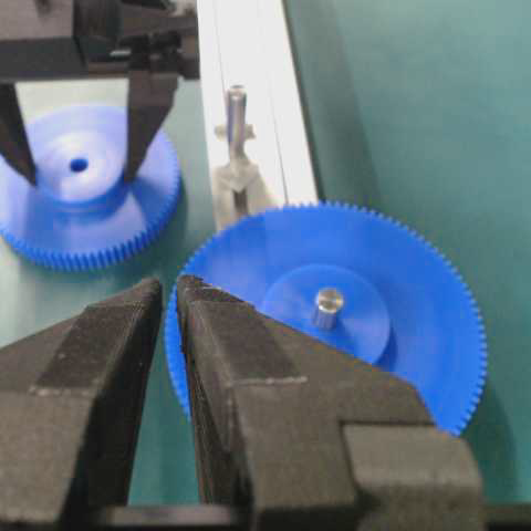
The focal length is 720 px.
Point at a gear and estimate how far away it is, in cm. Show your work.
Position in the image: (409, 320)
Opposite edges: (243, 220), (485, 364)
Size in pixels = √((485 − 243)² + (364 − 220)²) = 282 px
True size ≈ 13.8 cm
Distance from the camera = focal length × true size ÷ size in pixels = 720 × 13.8 ÷ 282 = 35.2 cm
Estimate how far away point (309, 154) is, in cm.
44.1
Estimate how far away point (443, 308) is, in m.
0.350
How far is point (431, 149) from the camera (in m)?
0.465
